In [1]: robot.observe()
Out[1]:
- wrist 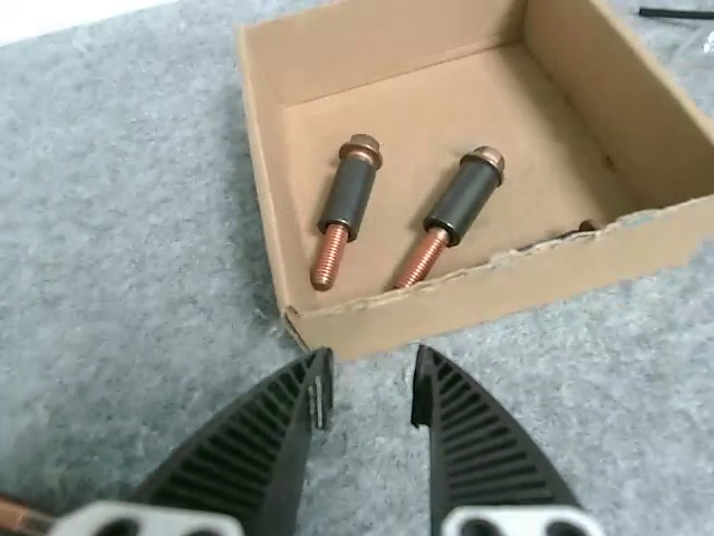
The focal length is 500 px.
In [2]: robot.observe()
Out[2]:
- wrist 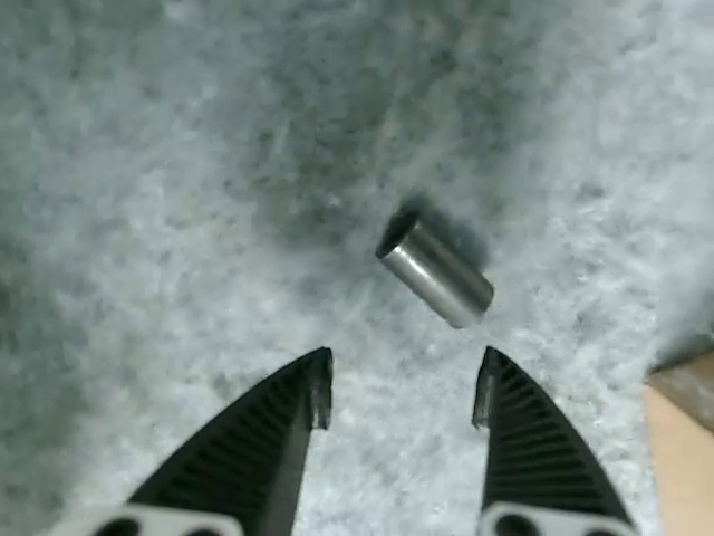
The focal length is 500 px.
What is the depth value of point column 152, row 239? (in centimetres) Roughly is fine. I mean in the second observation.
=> Point column 152, row 239 sits about 14 cm away.
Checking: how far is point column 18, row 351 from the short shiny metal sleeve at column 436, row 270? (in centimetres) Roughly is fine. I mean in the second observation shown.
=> I'd say 12 cm.
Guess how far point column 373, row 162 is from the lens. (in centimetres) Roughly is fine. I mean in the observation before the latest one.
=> Close to 23 cm.
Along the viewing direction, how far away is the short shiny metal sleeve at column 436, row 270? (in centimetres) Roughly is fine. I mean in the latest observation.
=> The depth is 15 cm.
